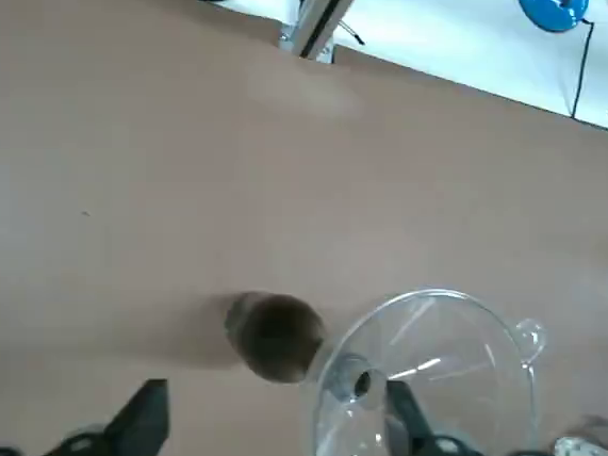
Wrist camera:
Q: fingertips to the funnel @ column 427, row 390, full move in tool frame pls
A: right by 11.5 centimetres, down by 9.1 centimetres and forward by 19.4 centimetres
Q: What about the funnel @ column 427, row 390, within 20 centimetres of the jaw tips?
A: no
